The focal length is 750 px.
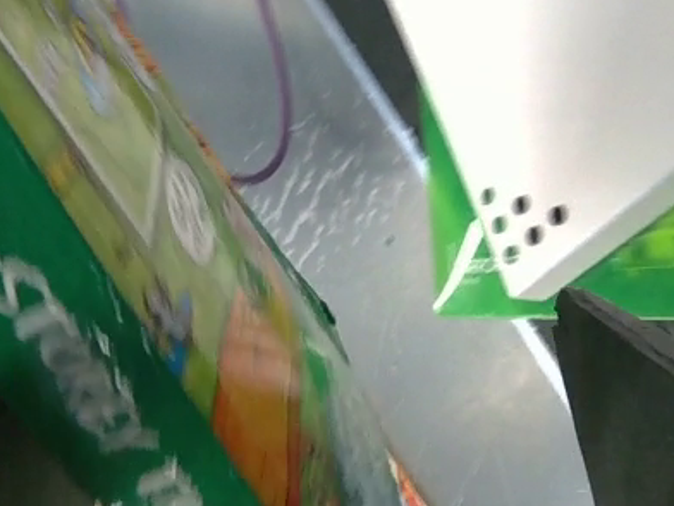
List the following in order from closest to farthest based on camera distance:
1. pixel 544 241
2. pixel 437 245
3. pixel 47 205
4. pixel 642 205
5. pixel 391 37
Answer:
pixel 47 205
pixel 642 205
pixel 544 241
pixel 437 245
pixel 391 37

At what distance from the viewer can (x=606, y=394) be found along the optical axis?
12.1 cm

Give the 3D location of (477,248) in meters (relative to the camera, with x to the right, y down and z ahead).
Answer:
(0.068, -0.002, 0.358)

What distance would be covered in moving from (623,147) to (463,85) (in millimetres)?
97

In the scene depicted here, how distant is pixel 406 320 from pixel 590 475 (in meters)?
0.310

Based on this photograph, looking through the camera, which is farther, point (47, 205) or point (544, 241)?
point (544, 241)

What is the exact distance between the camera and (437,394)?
16.76 inches

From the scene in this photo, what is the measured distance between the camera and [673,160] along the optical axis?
9.75 inches

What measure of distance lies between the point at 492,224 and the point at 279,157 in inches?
10.20

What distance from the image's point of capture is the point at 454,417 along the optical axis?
414mm

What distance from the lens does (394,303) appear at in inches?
17.68

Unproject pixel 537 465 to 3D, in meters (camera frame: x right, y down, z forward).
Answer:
(0.097, 0.103, 0.365)

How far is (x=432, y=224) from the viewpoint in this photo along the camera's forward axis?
388mm

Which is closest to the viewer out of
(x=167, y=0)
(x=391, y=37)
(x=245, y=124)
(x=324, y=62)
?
(x=391, y=37)

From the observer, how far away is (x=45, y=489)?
0.108 m

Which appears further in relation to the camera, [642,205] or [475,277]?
[475,277]

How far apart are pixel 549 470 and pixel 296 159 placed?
0.903 feet

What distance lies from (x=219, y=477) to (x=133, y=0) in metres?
0.783

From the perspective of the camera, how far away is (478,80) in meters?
0.331

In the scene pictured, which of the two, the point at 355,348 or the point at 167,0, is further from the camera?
the point at 167,0

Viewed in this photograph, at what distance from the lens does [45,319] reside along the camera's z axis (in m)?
0.084

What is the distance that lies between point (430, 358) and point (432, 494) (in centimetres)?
8.2

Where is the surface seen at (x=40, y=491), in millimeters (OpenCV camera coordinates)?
(-42, 33, 106)
